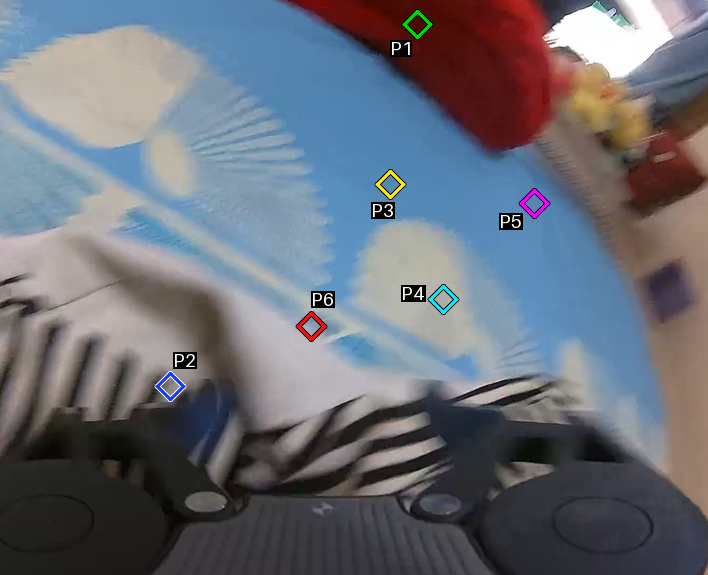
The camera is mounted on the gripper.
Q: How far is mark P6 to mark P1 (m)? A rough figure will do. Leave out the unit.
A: 0.43
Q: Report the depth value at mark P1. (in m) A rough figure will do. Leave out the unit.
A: 0.44
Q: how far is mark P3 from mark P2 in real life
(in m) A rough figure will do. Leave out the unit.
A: 0.28
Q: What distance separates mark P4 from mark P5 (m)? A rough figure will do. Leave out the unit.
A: 0.44
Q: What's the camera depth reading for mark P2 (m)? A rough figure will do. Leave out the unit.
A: 0.15
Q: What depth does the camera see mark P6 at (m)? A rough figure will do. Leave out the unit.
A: 0.24
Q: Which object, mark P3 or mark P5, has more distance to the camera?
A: mark P5
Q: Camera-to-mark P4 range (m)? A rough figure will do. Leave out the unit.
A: 0.34
